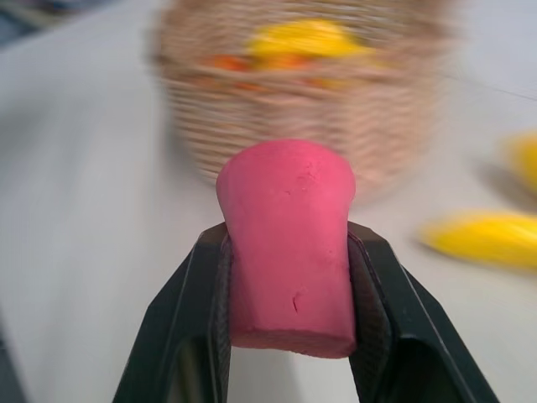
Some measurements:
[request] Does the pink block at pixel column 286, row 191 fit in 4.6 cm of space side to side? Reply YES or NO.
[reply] YES
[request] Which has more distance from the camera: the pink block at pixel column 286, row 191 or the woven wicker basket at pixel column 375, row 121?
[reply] woven wicker basket
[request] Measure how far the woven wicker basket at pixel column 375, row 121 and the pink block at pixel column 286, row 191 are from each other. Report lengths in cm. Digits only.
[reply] 11.5
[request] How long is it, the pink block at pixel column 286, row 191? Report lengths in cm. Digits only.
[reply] 5.5
